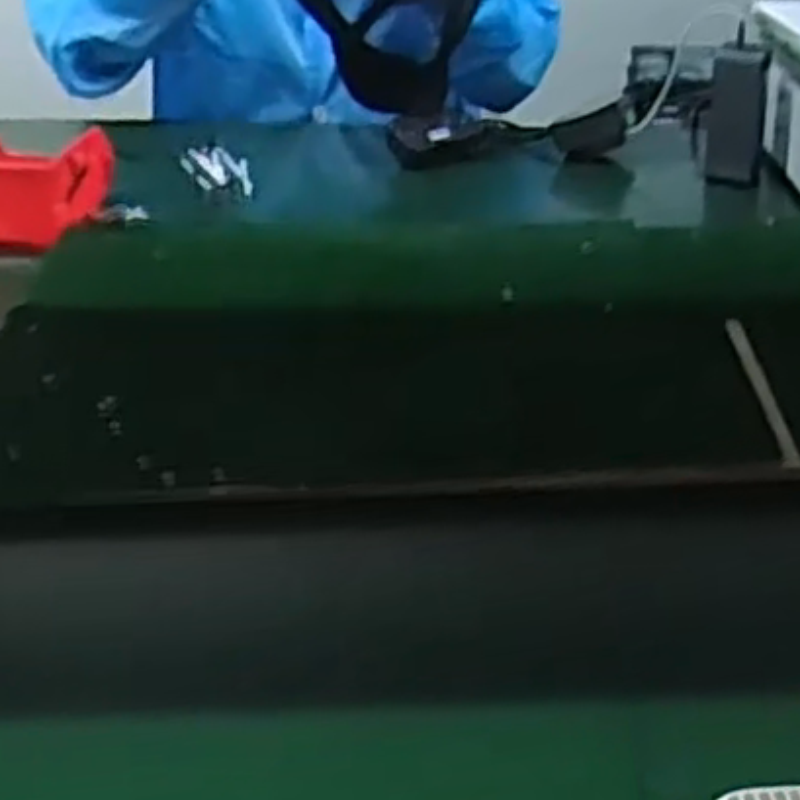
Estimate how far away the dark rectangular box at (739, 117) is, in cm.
126.4
